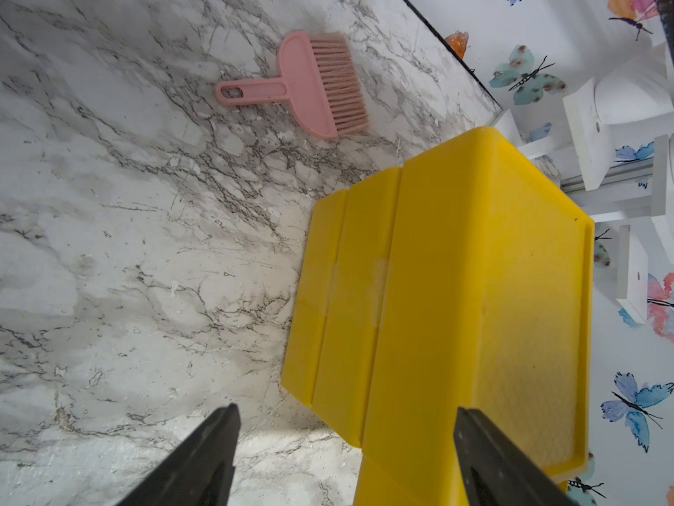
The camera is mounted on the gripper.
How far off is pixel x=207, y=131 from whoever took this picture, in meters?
Around 0.293 m.
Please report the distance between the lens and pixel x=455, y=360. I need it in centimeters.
13.9 cm from the camera.
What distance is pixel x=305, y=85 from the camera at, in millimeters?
348 mm.
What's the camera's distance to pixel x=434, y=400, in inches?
5.5 in, roughly.
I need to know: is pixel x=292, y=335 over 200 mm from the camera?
yes
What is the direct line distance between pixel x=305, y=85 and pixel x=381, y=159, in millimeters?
138 mm
